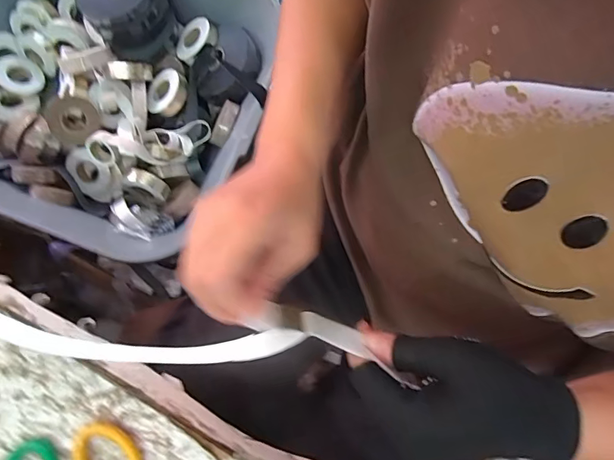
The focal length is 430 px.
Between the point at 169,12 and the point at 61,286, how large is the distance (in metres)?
0.636

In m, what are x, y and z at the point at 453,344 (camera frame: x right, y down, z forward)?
(0.090, 0.071, 0.275)

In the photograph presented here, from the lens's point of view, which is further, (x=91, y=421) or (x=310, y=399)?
(x=310, y=399)

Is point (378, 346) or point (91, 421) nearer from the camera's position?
point (378, 346)

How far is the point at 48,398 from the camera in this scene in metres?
0.328

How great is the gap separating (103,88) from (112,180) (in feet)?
0.510

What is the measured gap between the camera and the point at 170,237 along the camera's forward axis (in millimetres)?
681

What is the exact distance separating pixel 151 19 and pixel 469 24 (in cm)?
65.6

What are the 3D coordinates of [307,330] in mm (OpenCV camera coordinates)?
(0, 65, 277)

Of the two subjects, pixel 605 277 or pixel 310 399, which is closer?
pixel 605 277

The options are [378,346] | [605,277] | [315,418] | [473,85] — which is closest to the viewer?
[473,85]

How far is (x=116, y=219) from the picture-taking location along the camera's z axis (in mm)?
700

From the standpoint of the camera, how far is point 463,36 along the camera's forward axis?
0.225 meters

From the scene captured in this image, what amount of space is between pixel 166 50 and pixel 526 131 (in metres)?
0.700

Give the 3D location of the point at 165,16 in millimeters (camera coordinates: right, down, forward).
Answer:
(-251, -376, 737)

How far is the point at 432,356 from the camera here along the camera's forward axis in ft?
0.897

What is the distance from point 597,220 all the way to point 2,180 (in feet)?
2.713

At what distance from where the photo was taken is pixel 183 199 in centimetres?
72.5

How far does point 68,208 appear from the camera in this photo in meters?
0.692

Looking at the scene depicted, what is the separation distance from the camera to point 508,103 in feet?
0.713

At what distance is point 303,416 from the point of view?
440 millimetres

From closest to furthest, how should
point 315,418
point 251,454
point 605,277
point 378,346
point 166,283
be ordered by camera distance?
point 605,277 → point 378,346 → point 251,454 → point 315,418 → point 166,283

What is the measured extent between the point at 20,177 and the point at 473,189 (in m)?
0.705
